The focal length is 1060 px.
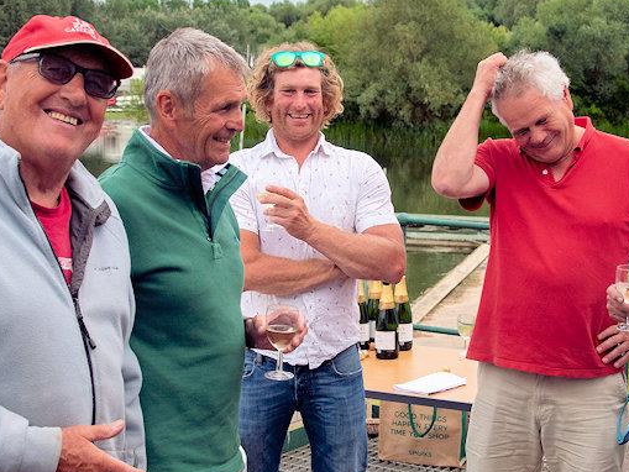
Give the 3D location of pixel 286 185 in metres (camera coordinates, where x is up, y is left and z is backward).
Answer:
(0.19, 0.11, -3.93)

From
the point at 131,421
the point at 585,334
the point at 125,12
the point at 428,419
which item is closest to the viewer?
the point at 131,421

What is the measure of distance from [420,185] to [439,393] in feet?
112

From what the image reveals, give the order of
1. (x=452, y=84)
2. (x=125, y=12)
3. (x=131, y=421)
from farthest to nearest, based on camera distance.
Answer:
1. (x=125, y=12)
2. (x=452, y=84)
3. (x=131, y=421)

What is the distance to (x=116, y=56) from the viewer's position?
2419 mm

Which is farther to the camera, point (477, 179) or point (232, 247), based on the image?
point (477, 179)

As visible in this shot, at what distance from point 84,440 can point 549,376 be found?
2041 millimetres

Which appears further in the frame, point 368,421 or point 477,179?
point 368,421

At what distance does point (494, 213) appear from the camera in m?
3.88

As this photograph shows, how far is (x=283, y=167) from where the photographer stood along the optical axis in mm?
3970

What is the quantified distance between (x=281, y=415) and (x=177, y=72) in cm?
155

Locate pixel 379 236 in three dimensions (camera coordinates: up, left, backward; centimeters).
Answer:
(0, -24, -388)

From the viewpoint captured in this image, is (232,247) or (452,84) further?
(452,84)

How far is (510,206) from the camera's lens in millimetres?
3791

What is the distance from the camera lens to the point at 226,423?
9.21 ft

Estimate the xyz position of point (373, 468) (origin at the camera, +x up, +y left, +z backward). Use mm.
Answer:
(-1300, -331, -5865)

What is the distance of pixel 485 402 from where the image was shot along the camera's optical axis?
3.86 metres

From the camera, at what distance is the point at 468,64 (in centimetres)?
6328

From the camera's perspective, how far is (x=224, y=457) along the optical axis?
2.80 m

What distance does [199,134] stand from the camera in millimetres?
2809

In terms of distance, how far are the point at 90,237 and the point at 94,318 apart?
0.20 metres

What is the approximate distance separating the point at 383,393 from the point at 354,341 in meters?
0.77

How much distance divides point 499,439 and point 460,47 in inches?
2411
